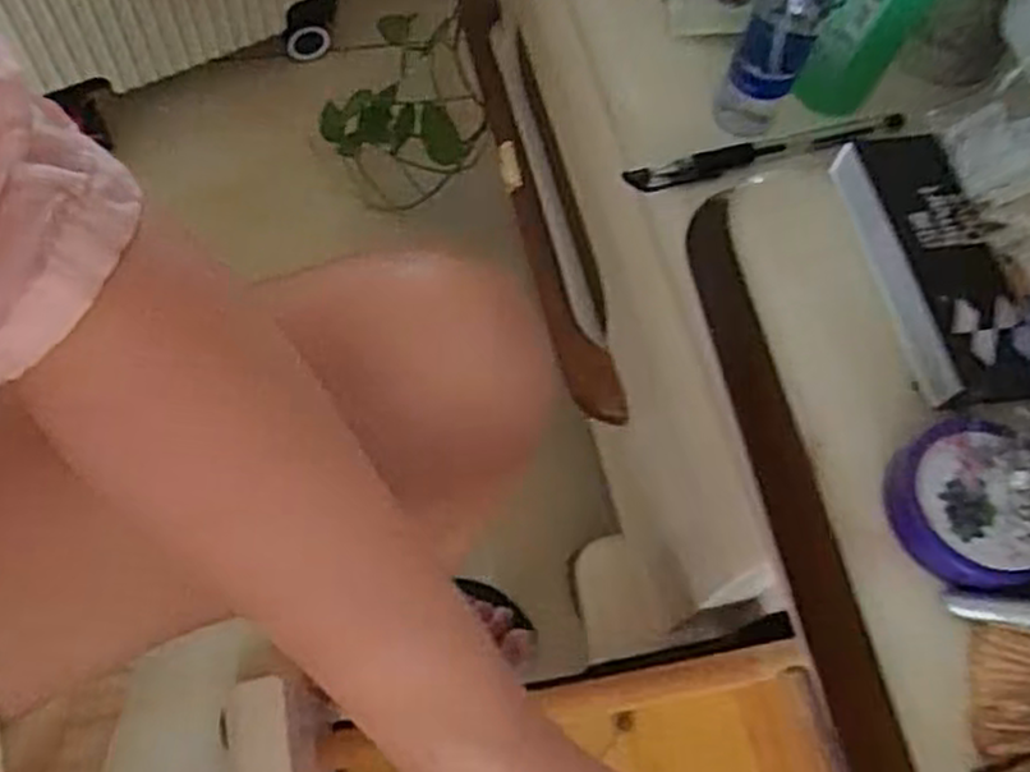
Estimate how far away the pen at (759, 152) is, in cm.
45.7
